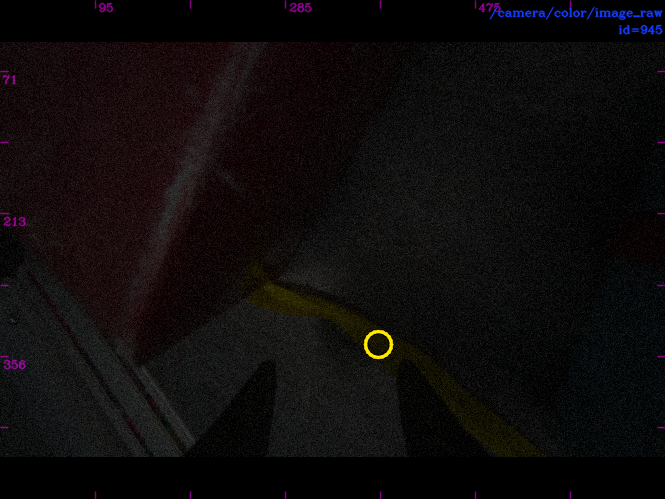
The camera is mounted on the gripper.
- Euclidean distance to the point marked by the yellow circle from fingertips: 29 millimetres
